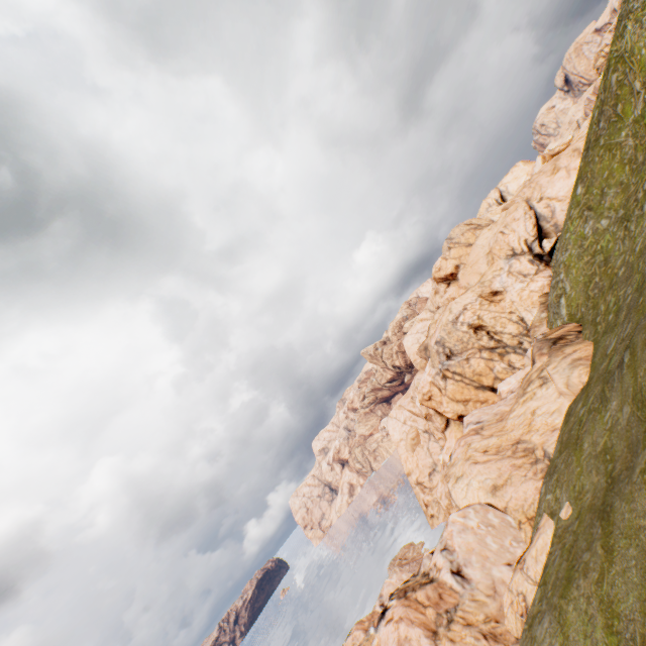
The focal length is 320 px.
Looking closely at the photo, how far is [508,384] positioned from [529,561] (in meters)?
25.2

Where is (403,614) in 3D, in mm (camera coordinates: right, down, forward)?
(4573, 16594, 18406)

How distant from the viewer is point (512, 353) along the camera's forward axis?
45.9 meters

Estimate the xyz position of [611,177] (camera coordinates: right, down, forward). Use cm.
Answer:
(2685, -1359, 3009)

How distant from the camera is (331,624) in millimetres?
76875

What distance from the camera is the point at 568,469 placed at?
18.4 metres

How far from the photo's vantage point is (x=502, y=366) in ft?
151

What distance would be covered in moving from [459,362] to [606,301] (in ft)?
80.5

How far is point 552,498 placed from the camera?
19250mm

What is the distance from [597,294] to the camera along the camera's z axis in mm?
29031

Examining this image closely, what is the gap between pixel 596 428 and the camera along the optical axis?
1659cm

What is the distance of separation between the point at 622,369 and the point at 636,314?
4741mm

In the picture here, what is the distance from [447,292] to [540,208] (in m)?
24.9

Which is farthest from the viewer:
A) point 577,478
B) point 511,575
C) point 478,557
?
point 478,557

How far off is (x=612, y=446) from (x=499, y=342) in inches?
1379

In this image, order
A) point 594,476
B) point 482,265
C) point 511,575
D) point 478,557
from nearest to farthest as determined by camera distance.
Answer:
point 594,476
point 511,575
point 478,557
point 482,265

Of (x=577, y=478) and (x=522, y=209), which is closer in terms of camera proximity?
(x=577, y=478)

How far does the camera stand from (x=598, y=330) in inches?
1029

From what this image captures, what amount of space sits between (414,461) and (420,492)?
6.43 meters

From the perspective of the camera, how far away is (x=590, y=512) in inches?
550

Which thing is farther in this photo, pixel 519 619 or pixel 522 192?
pixel 522 192

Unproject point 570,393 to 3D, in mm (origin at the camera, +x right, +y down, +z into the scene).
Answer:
(18808, 5324, 24516)

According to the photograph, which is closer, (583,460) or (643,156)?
(583,460)
